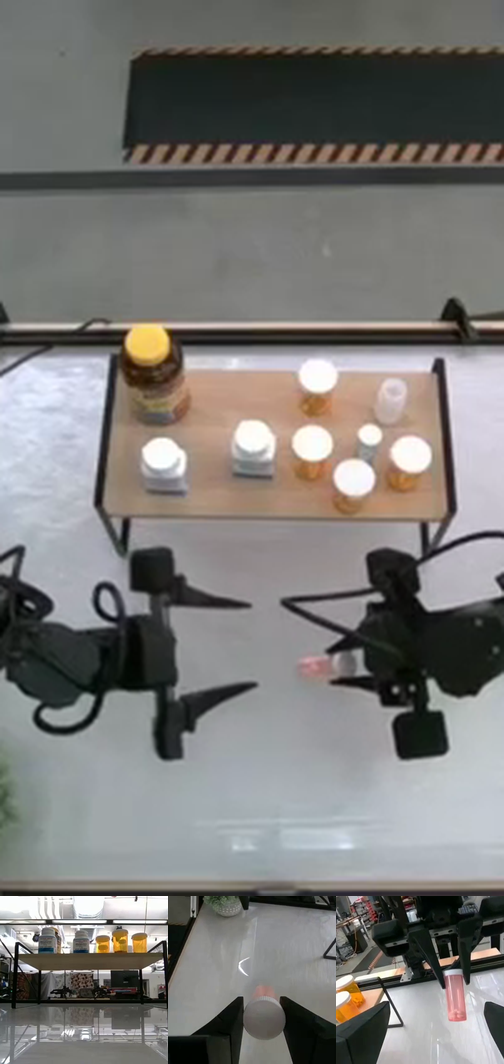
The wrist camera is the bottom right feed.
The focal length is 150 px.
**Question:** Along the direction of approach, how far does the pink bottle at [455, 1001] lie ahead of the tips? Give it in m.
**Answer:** 0.066

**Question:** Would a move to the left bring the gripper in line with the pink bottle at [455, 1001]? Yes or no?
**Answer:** no

